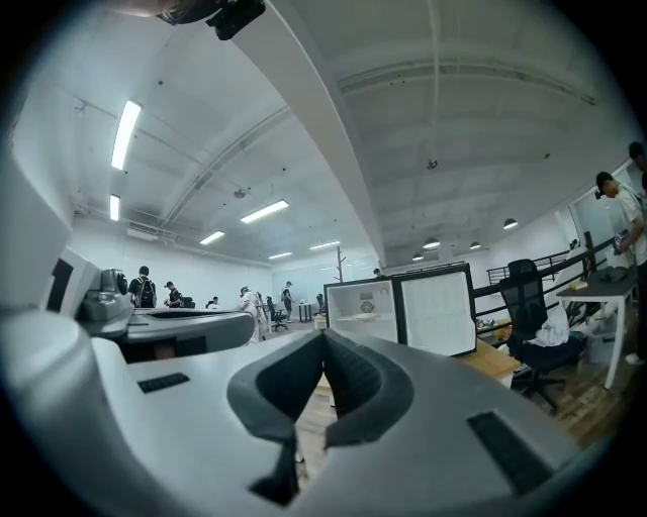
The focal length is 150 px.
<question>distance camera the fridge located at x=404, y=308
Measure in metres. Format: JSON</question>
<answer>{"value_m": 0.635}</answer>
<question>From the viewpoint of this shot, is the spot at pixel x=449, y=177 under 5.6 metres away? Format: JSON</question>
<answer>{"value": true}</answer>
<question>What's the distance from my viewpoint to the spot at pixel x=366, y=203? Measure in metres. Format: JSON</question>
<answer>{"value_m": 1.736}</answer>
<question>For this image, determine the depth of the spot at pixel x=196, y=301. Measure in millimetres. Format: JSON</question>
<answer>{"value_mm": 4214}</answer>
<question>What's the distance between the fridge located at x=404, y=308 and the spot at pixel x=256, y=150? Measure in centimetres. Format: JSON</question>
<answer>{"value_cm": 304.2}</answer>
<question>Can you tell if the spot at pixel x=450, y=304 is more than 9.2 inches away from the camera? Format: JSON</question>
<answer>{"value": true}</answer>
